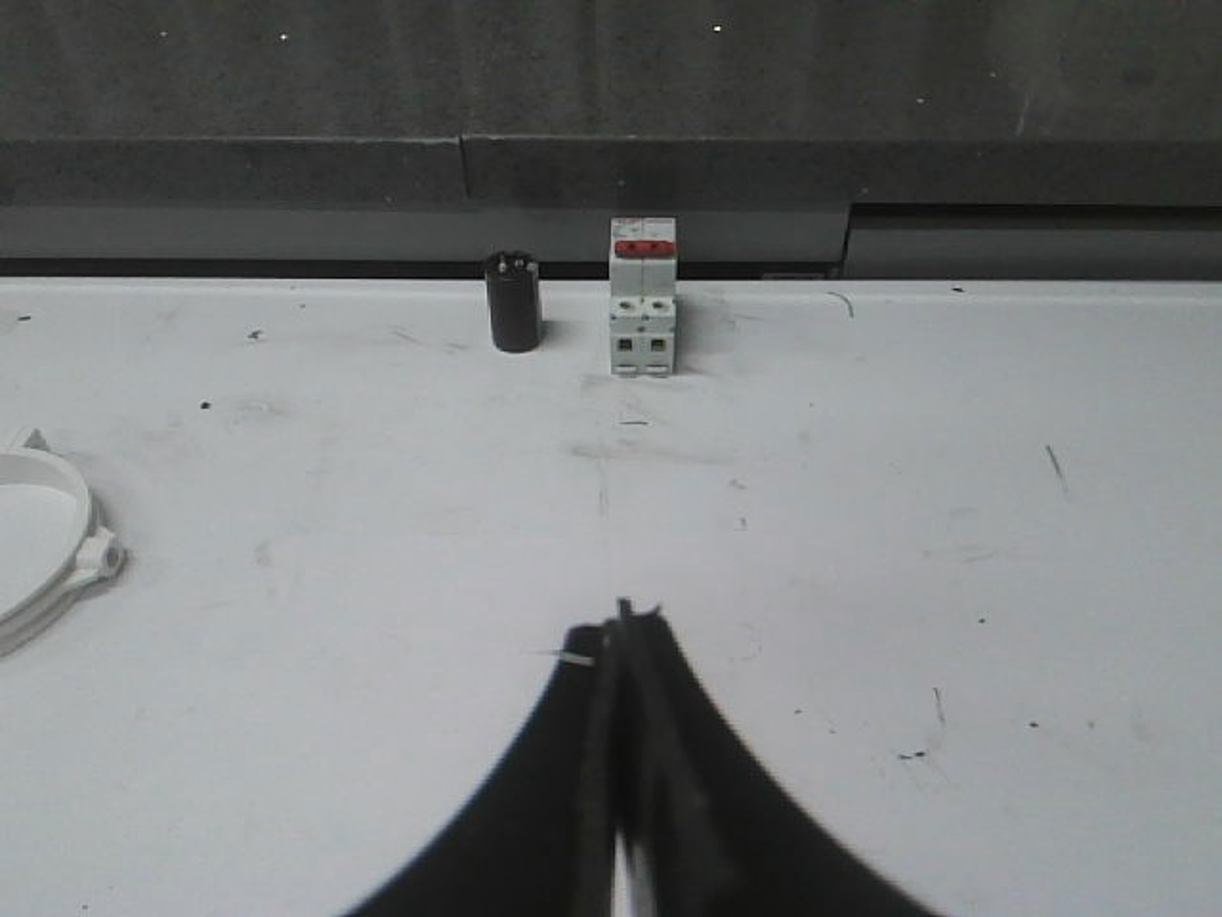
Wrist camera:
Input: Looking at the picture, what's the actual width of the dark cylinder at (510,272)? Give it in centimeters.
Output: Somewhere near 2.7cm.
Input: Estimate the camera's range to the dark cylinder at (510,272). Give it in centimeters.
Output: Somewhere near 50.6cm.
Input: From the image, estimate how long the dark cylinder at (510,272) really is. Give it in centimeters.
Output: I'd say 5.7cm.
